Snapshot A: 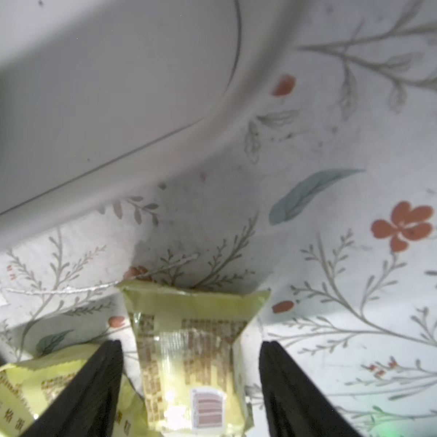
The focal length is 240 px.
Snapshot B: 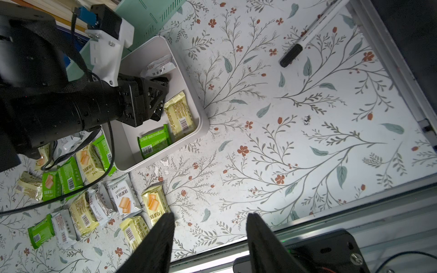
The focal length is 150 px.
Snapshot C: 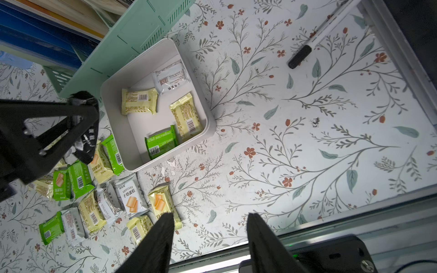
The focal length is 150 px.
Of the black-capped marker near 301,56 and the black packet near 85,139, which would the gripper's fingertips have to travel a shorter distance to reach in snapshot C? The black packet
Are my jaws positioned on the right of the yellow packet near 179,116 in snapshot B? Yep
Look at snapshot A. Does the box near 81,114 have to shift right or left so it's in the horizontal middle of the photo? Right
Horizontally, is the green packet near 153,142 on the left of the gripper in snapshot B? Yep
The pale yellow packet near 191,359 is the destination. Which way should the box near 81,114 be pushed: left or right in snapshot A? Right
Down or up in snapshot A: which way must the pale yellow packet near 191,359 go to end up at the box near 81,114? Up
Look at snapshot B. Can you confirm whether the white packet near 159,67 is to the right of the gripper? Nope
